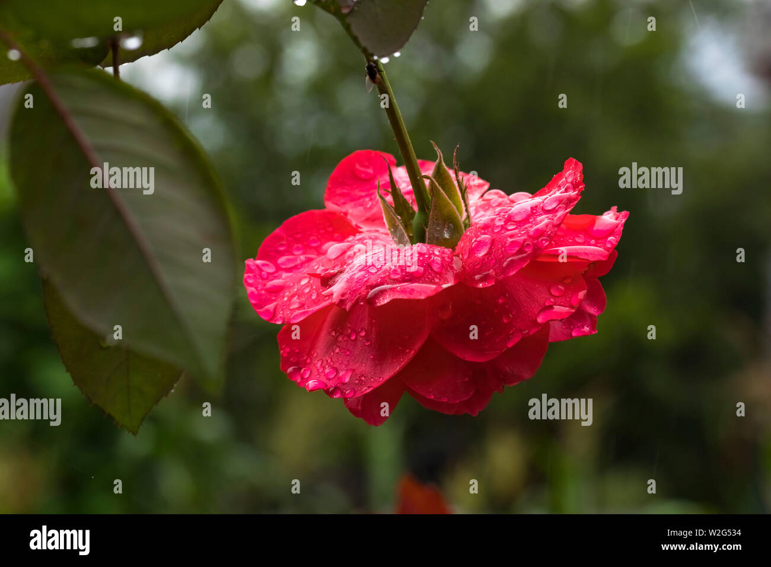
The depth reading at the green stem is 18.6 centimetres.
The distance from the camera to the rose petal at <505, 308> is 18.4 centimetres.
